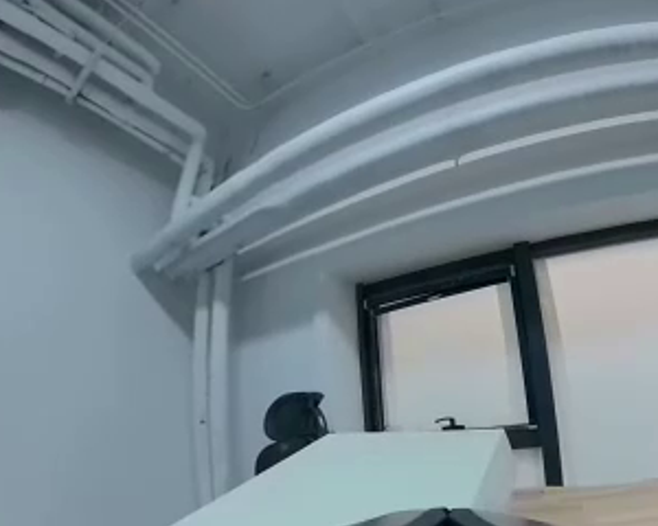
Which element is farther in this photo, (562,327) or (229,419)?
(229,419)

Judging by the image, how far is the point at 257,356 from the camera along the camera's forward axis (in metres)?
1.83

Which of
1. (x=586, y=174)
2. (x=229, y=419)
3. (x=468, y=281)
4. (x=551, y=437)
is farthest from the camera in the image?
(x=229, y=419)

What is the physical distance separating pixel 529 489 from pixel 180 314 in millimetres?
2131

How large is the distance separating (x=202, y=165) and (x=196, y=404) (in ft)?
4.70

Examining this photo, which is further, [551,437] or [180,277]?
[180,277]

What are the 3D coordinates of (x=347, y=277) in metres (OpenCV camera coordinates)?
(0.093, 0.072, 1.757)

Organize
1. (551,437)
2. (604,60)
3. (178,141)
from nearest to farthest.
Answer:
(604,60) < (551,437) < (178,141)

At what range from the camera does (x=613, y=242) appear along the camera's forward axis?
1.08 m

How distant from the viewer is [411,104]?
3.311 feet

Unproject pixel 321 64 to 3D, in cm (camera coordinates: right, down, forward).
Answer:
(-11.1, -123.9, 211.2)

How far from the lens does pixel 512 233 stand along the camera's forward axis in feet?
4.16

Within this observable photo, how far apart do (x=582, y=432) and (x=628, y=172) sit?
107.1cm

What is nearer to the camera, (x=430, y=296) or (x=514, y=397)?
(x=514, y=397)

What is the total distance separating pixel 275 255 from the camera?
1967mm

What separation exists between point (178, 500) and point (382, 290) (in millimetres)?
1666

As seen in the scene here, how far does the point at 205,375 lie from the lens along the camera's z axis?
5.770ft

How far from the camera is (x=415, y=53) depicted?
1763 millimetres

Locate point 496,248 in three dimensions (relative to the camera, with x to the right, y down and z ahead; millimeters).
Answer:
(742, -91, 1392)

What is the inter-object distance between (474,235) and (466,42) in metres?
1.10

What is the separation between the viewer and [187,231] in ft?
5.57

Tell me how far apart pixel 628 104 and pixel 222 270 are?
1.99 meters

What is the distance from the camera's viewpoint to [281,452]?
973mm
